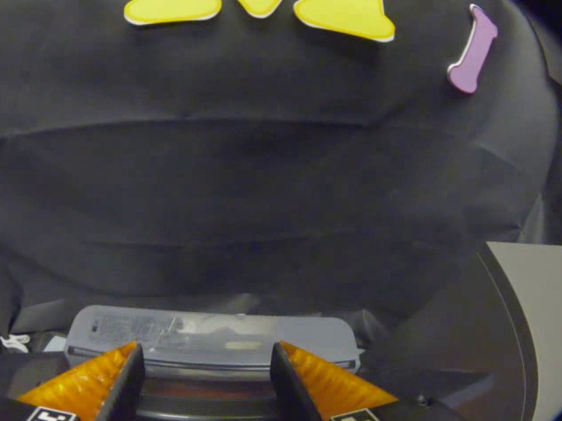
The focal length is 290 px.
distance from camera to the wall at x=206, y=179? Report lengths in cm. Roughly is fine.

Around 49 cm.

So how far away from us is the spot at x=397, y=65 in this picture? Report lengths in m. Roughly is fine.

Around 0.39 m.

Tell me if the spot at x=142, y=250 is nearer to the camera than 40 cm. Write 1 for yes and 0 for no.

0

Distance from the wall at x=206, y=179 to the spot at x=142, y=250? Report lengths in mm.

Around 272 mm.

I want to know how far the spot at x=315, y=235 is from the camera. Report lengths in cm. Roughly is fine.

Around 69 cm.

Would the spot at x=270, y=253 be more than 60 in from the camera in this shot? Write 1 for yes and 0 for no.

0

